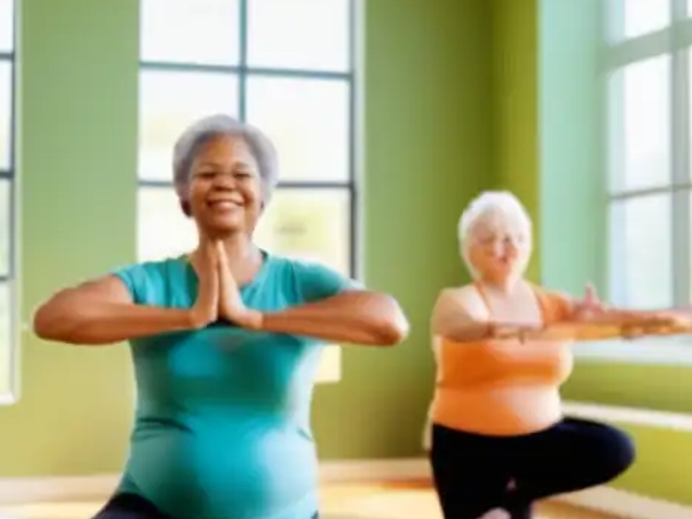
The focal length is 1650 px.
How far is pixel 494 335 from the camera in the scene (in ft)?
10.5

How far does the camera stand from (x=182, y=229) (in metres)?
9.14

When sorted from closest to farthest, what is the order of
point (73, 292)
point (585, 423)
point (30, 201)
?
point (73, 292)
point (585, 423)
point (30, 201)

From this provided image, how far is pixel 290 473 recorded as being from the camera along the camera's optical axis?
9.88ft

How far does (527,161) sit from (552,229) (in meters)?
0.44

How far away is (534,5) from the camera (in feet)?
29.7

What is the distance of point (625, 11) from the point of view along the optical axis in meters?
8.89

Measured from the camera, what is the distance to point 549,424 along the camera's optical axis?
4.60 metres

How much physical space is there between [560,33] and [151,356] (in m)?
6.37

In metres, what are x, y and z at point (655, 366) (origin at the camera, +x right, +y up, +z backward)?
(1.48, -0.51, -7.86)

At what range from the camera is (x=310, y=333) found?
2.91m

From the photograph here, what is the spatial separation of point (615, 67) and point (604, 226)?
854mm

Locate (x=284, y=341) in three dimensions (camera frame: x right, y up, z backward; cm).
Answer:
(-11, -15, -301)

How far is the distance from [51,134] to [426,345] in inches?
95.7

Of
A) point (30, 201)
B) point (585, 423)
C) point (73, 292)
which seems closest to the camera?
point (73, 292)

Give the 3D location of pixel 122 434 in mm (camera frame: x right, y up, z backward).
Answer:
(-1189, -935, -8730)

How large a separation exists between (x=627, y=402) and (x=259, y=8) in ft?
9.99

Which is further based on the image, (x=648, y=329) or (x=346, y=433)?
(x=346, y=433)

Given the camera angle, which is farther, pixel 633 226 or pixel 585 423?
pixel 633 226

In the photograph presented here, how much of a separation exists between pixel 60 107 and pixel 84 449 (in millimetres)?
1801

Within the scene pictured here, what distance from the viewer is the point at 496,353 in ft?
15.0

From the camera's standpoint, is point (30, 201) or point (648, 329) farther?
point (30, 201)

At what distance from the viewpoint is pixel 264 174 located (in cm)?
313
